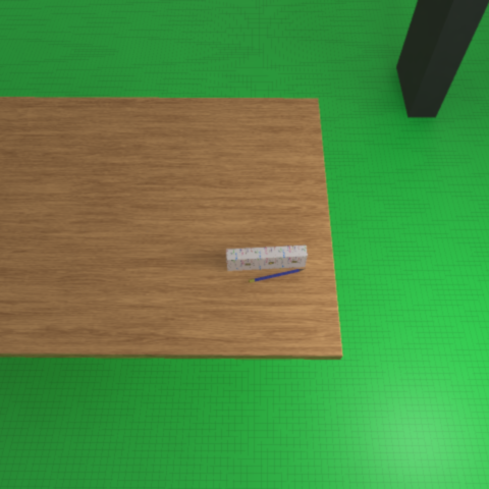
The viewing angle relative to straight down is 31 degrees.
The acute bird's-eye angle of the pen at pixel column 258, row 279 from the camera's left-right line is 13 degrees.
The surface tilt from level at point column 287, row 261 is 88 degrees.
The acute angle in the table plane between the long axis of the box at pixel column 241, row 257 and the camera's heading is 88 degrees.
